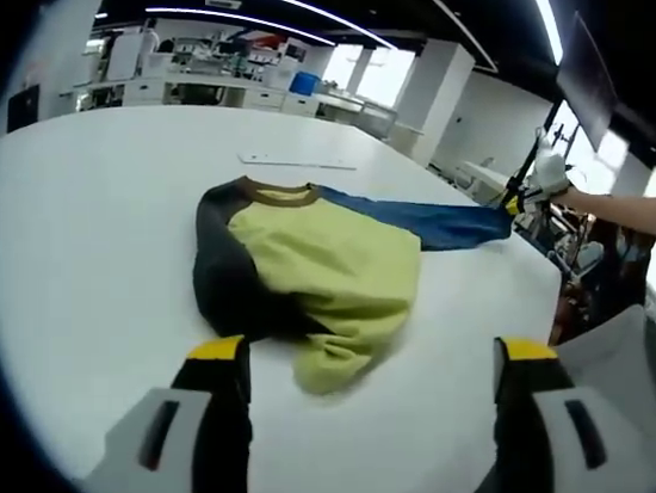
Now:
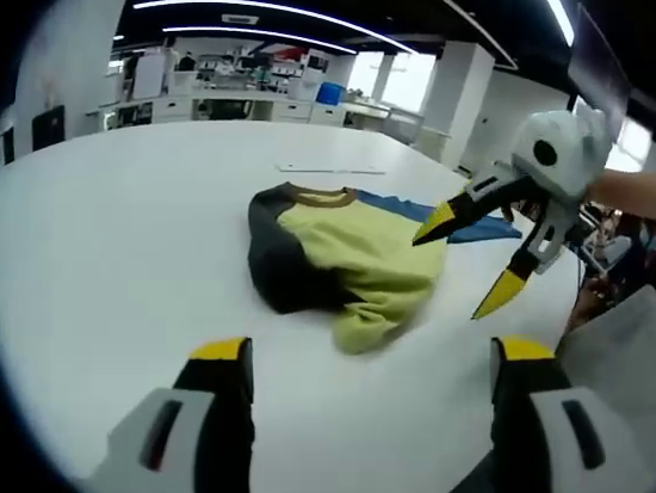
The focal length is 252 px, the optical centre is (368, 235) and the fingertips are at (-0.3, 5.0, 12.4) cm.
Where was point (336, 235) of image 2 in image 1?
[296, 248]
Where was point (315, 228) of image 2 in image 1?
[270, 239]
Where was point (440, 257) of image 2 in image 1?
[415, 269]
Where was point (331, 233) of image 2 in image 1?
[289, 245]
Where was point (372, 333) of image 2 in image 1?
[341, 372]
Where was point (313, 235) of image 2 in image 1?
[267, 249]
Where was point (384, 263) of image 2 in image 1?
[352, 284]
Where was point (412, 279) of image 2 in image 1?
[385, 303]
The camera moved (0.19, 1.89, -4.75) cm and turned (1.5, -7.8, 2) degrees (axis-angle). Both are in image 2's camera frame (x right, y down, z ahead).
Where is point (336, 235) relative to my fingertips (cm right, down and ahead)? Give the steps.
In image 1: (296, 248)
Lens distortion: small
Corrected for the turn = (296, 248) rotated by (-1.5, 7.8, -2) degrees = (332, 256)
Parallax in y = 256 - 235 = 21 px
Pixels from centre = 256 - 235 = 21 px
Depth = (focal length × move down - pixels from centre × move ahead) / parallax = (252 × 1.89 - 21 × (-4.75)) / 21 = (476.28 - (-99.75)) / 21 = 576.03 / 21 = 27.4 cm
Right of the camera = (x - centre x) × depth / focal length = (336 - 368) × 27.4 / 252 = -3.5 cm
Down from the camera = (y - centre y) × depth / focal length = (235 - 235) × 27.4 / 252 = 0.0 cm
From the fingertips = (right, down, depth) - fingertips = (-3.5, 0.0, 27.4) - (-0.3, 5.0, 12.4) = (-3.2, -5.0, 15.0) cm
Between the fingers? no
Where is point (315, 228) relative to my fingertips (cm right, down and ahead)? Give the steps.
In image 1: (270, 239)
Lens distortion: small
Corrected for the turn = (270, 239) rotated by (-1.5, 7.8, -2) degrees = (308, 248)
Parallax in y = 248 - 228 = 20 px
Pixels from centre = 248 - 235 = 13 px
Depth = (focal length × move down - pixels from centre × move ahead) / parallax = (252 × 1.89 - 13 × (-4.75)) / 20 = (476.28 - (-61.75)) / 20 = 538.03 / 20 = 26.9 cm
Right of the camera ≈ -5.8 cm
Down from the camera ≈ -0.8 cm
From the fingertips = (right, down, depth) - fingertips = (-5.8, -0.8, 26.9) - (-0.3, 5.0, 12.4) = (-5.5, -5.8, 14.5) cm
Between the fingers? no
